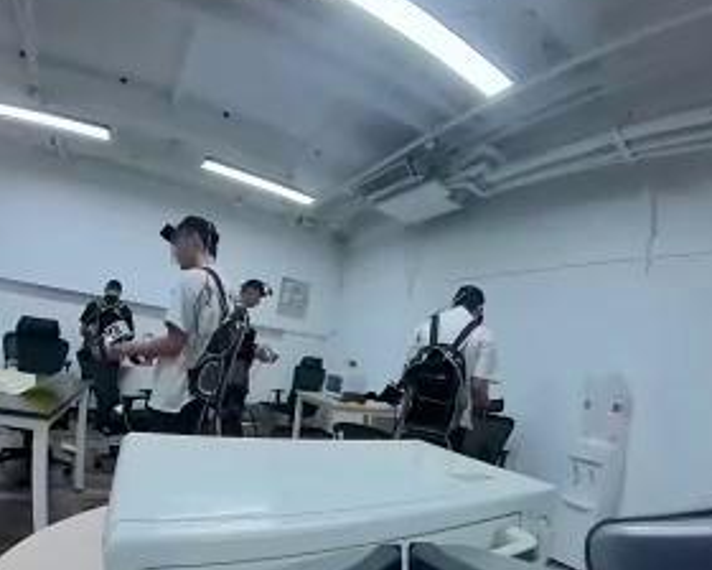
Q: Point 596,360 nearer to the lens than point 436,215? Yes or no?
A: Yes.
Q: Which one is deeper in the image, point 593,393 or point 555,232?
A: point 555,232
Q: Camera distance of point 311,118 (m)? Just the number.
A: 3.91
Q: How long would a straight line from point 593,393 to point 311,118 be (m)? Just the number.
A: 3.58
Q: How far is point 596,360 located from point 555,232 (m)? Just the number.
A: 1.16
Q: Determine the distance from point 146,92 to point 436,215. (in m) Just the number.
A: 3.30
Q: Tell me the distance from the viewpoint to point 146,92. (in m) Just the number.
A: 3.70
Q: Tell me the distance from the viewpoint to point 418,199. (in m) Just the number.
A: 3.93
